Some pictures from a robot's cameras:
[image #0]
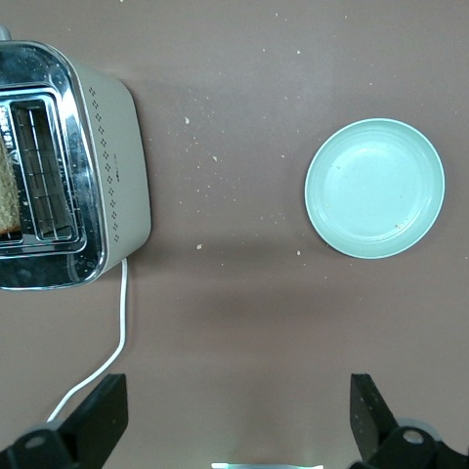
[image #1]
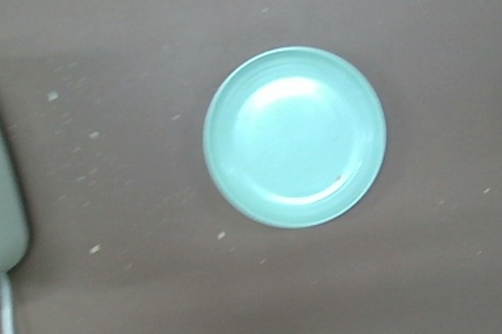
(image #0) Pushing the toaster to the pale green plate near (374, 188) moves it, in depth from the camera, farther
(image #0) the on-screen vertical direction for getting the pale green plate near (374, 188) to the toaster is up
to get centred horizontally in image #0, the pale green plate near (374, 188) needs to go left.
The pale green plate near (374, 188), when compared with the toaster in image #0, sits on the right.
